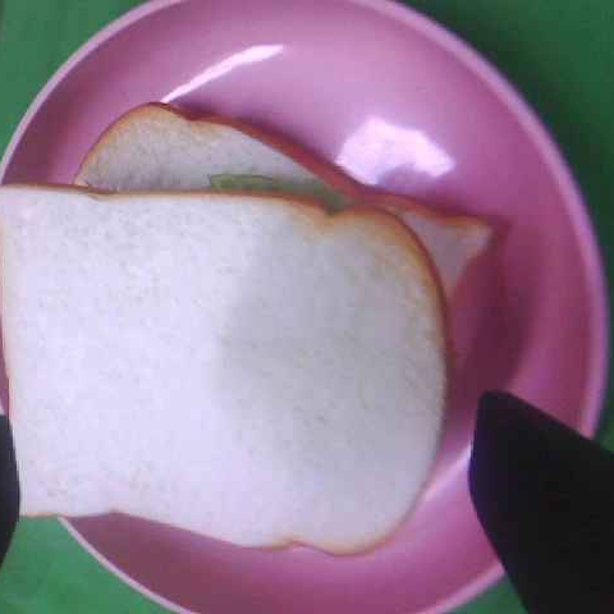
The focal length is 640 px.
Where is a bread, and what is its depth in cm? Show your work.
Position in the image: (227, 371)
Edges: (5, 357), (445, 381)
Size in the image = √((445 − 5)² + (381 − 357)²) = 441 px
Actual size ≈ 12.9 cm
Distance = focal length × actual size ÷ size in the image = 640 × 12.9 ÷ 441 = 18.7 cm
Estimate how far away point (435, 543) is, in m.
0.200
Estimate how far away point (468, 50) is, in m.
0.161
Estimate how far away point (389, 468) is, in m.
0.165
